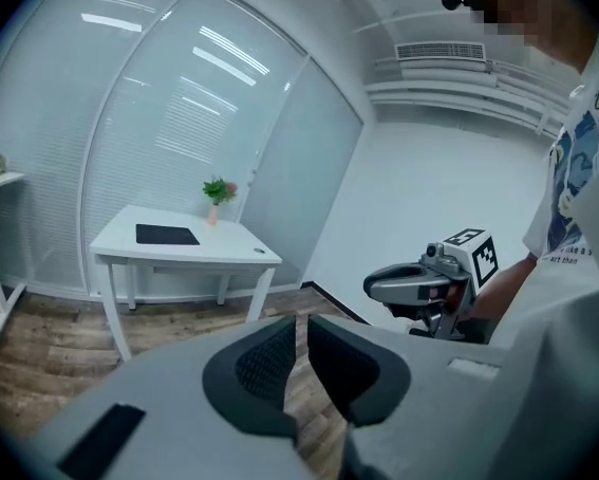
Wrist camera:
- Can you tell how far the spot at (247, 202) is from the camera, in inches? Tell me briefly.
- Looking through the camera, the spot at (247, 202) is about 50.7 inches away.
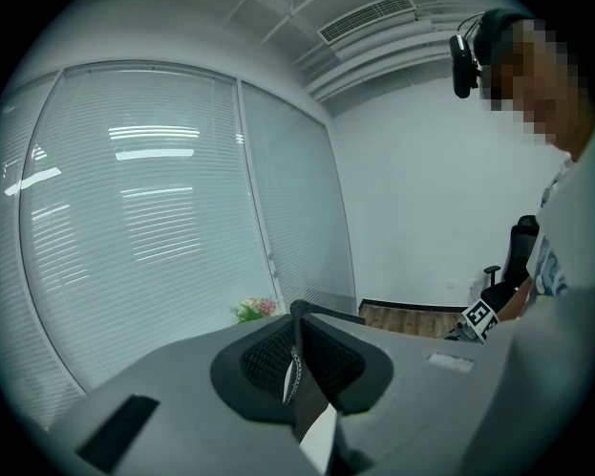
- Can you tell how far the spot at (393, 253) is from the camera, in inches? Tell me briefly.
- Looking through the camera, the spot at (393, 253) is about 61.0 inches away.
